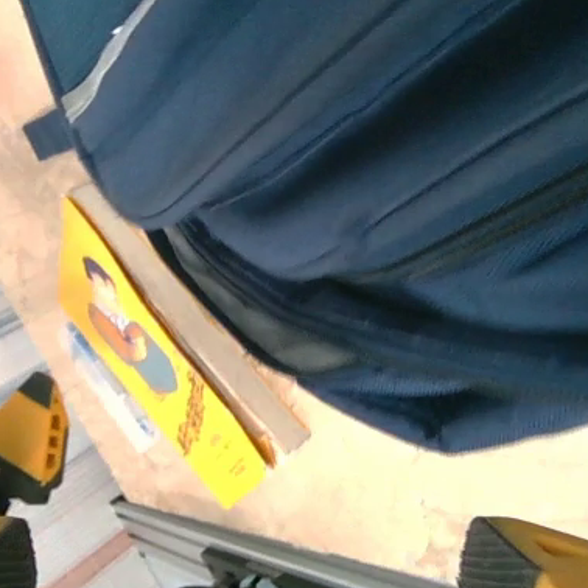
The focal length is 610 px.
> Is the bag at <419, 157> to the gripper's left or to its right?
Right.
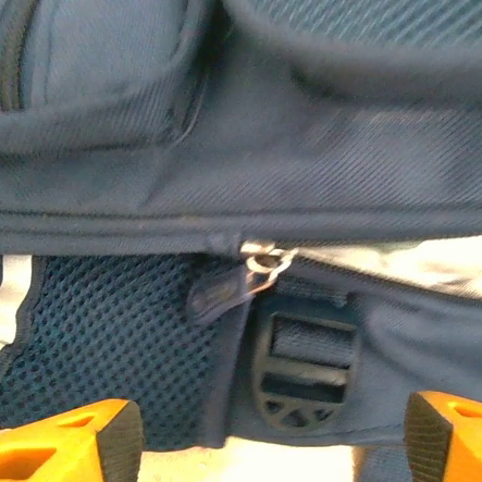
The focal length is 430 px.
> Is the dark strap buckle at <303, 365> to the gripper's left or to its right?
Right.
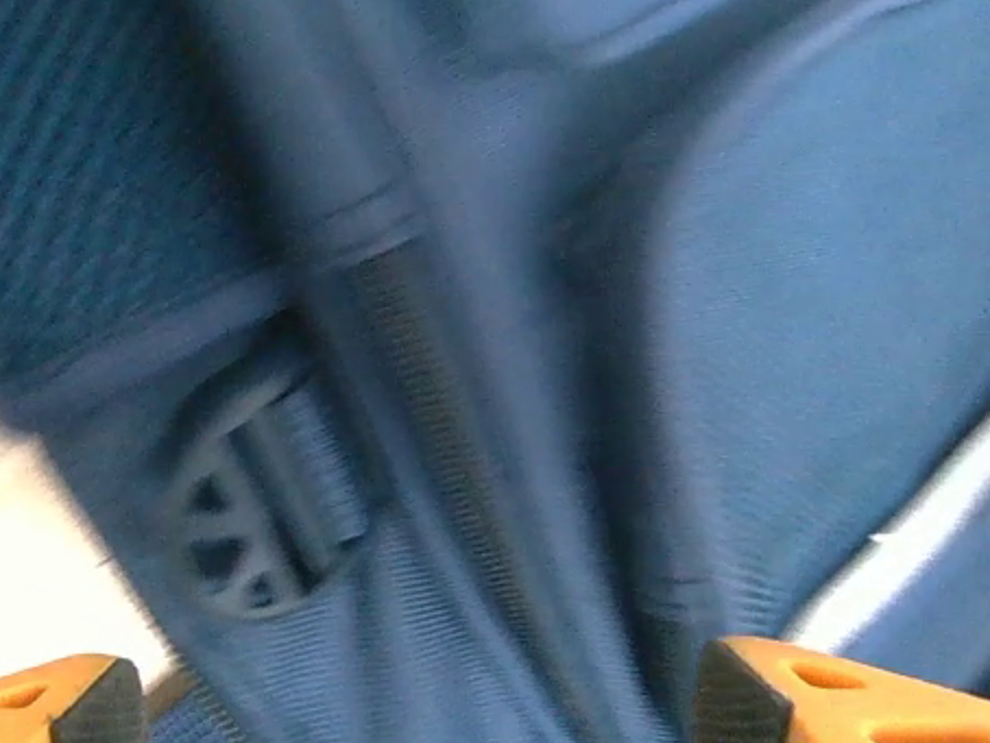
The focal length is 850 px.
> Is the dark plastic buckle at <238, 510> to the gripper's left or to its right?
Left.
